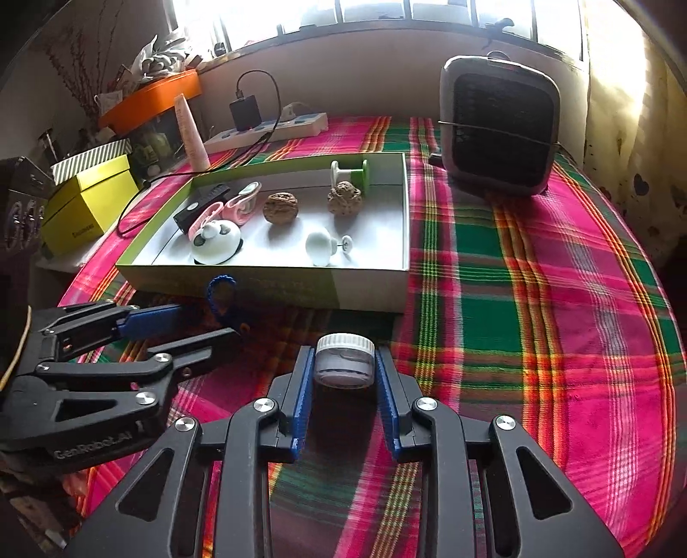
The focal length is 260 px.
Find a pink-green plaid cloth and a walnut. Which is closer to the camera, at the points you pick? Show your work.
Pink-green plaid cloth: at (537, 314), depth: about 13.0 cm
Walnut: at (280, 210), depth: about 20.3 cm
Comparison: 13.0 < 20.3
Closer to the camera: pink-green plaid cloth
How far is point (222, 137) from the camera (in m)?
0.420
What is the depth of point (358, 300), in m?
0.143
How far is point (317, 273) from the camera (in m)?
0.132
